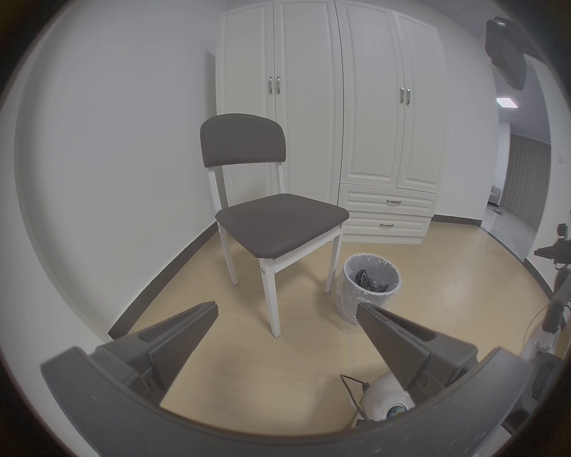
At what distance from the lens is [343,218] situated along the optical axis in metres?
0.502

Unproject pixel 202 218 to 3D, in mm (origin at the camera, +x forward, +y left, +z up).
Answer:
(1131, 647, 86)

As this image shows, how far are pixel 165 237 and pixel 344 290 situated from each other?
0.976 meters

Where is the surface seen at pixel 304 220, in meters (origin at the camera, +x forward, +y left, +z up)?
(0.462, -0.061, 0.027)

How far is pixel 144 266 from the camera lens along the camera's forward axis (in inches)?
24.69

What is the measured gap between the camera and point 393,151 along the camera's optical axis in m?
0.778

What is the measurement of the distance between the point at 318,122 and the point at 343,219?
65.3cm

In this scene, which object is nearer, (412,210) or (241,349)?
(241,349)

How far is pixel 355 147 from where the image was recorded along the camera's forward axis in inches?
32.04

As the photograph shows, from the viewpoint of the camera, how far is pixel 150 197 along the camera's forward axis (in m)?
0.654

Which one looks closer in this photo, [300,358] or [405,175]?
[300,358]

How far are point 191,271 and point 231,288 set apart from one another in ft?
1.083

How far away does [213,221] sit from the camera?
128.3 centimetres

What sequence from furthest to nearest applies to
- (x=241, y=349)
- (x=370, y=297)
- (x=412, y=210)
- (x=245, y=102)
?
(x=412, y=210) > (x=245, y=102) > (x=241, y=349) > (x=370, y=297)

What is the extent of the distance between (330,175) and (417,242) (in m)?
0.931

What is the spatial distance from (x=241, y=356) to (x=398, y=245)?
126.9 cm

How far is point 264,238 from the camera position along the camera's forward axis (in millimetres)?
372

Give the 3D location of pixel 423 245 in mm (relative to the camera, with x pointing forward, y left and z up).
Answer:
(1034, -1180, -135)

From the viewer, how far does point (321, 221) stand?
17.97 inches

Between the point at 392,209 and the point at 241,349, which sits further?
the point at 392,209

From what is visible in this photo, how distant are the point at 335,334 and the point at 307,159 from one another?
0.929 metres

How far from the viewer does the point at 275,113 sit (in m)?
0.785

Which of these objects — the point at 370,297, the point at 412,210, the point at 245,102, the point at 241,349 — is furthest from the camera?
the point at 412,210
